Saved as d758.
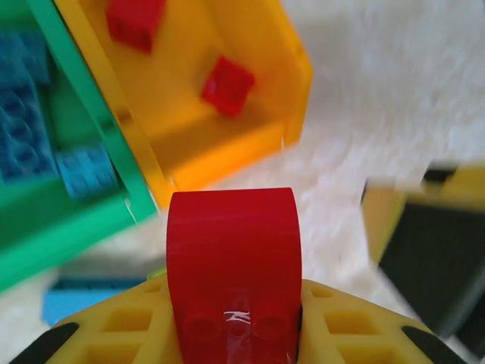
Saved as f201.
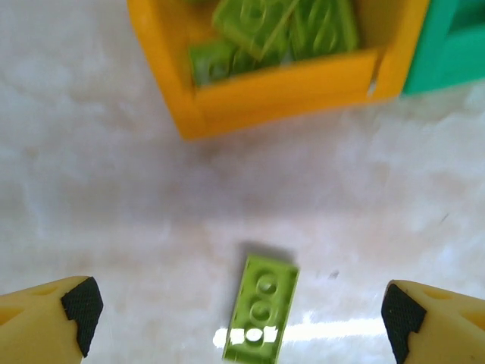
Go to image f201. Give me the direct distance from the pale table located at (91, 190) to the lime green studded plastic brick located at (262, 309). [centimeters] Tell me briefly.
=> I'd say 13.2 cm.
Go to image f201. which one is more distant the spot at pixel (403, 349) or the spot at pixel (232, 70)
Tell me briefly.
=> It would be the spot at pixel (232, 70).
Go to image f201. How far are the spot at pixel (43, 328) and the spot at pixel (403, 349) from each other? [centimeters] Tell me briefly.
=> 9.5 cm or so.
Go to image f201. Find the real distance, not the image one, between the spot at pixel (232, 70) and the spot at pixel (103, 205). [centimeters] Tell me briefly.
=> Somewhere around 12.0 cm.
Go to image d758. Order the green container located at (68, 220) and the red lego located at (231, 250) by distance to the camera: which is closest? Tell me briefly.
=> The red lego, it seems.
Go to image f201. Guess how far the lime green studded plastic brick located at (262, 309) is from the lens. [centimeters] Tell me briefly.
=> I'd say 17.9 cm.
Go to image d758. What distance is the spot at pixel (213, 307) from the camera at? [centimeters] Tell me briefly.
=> Its depth is about 7.0 cm.
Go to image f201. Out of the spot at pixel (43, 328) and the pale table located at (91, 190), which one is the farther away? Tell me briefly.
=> My answer is the pale table located at (91, 190).
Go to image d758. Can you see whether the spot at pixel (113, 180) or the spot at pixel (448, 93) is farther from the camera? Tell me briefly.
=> the spot at pixel (448, 93)
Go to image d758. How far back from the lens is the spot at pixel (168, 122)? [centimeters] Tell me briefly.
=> It's roughly 23.5 cm from the lens.
